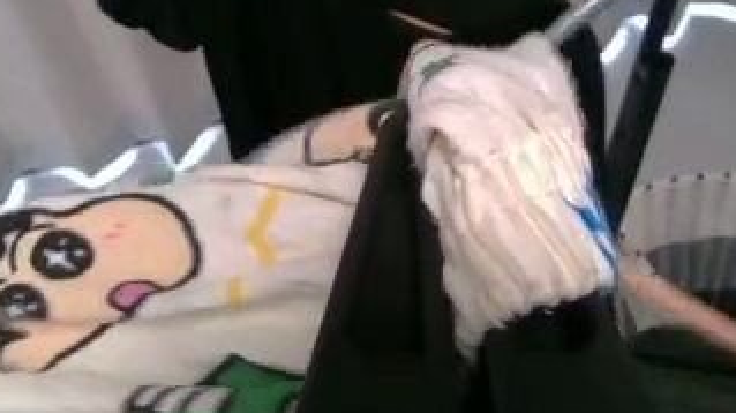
Need depth of the spot at x=372, y=63 from the camera. Use cm. 57.9
distance from camera to the spot at x=266, y=14 (cm)? 61.0
Is the spot at x=421, y=12 more than 20 cm from where the picture was taken? Yes
What is the depth value of the spot at x=372, y=3 (cm)? 53.4
Give me the depth of the spot at x=670, y=155. Use cm. 163.7
